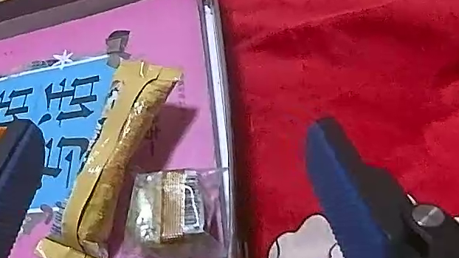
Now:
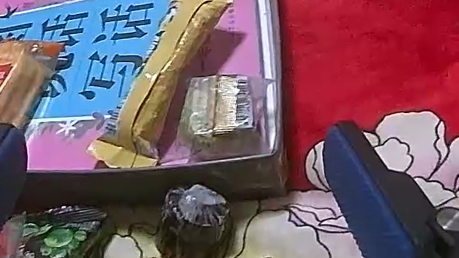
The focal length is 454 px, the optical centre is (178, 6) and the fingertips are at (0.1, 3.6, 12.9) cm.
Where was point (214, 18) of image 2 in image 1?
[160, 99]
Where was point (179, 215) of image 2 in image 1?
out of view
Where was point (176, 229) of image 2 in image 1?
out of view
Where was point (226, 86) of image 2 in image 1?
[173, 184]
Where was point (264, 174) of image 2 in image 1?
out of view
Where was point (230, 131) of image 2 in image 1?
[180, 236]
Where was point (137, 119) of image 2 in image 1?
[81, 222]
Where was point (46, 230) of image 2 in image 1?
out of view
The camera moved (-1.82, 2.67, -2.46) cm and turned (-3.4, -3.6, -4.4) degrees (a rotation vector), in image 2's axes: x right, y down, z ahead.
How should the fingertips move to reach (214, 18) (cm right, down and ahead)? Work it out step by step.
In image 1: (160, 99)
Lens distortion: small
Corrected for the turn = (160, 99) rotated by (3.4, 3.6, 4.4) degrees = (183, 71)
Parallax in y = 71 − 18 = 53 px
Pixels from centre = 71 − 6 = 65 px
Depth = (focal length × move down − pixels from centre × move ahead) ÷ parallax = (454 × 2.67 − 65 × (-2.46)) ÷ 53 = (1212.18 − (-159.9)) ÷ 53 = 1372.08 ÷ 53 = 25.9 cm
Right of the camera = (x − centre x) × depth ÷ focal length = (214 − 178) × 25.9 ÷ 454 = 2.1 cm
Down from the camera = (y − centre y) × depth ÷ focal length = (18 − 6) × 25.9 ÷ 454 = 0.7 cm
Offset = (right, down, depth) − fingertips = (2.1, 0.7, 25.9) − (0.1, 3.6, 12.9) = (2.0, -2.9, 13.0) cm
Between the fingers? no
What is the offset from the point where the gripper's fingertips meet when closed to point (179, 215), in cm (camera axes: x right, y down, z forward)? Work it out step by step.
In image 1: out of view, so can't triangulate
Estimated depth ≈ 17.2 cm
Right of the camera ≈ 0.1 cm
Down from the camera ≈ 8.5 cm
Offset = (right, down, depth) − fingertips = (0.1, 8.5, 17.2) − (0.1, 3.6, 12.9) = (0.0, 4.9, 4.3) cm
Between the fingers? no
